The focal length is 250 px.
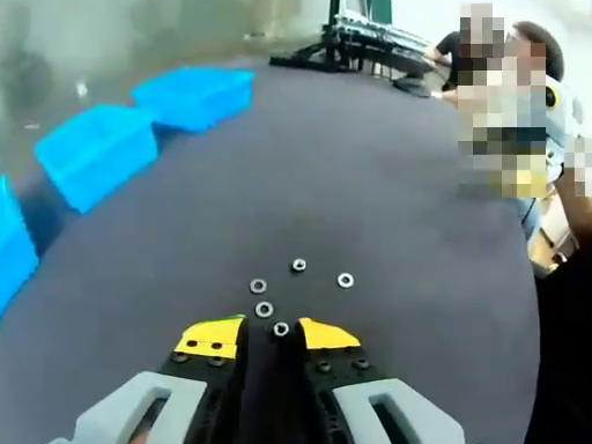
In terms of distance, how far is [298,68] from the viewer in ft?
1.752

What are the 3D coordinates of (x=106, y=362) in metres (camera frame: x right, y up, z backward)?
(-0.108, -0.085, -0.094)

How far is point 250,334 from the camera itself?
123mm

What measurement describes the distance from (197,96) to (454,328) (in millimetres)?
327

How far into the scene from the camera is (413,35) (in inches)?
18.34

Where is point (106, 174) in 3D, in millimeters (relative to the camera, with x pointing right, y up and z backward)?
(-177, 45, -178)

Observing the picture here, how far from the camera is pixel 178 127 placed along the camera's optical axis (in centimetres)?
27.7

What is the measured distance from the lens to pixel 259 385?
0.104 meters

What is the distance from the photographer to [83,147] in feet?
0.752

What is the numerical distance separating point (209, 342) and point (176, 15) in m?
0.976

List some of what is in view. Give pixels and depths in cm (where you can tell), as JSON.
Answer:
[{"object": "glass wall", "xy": [130, 6]}, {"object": "dark table", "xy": [407, 204], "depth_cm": 20.7}]

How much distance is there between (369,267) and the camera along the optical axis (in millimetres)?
159

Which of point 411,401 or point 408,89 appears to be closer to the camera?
point 411,401

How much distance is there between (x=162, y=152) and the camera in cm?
24.0

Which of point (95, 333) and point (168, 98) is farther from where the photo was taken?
point (168, 98)

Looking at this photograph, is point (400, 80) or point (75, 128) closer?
point (75, 128)

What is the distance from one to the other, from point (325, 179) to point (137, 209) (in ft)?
0.556

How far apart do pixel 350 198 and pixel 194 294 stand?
144 millimetres
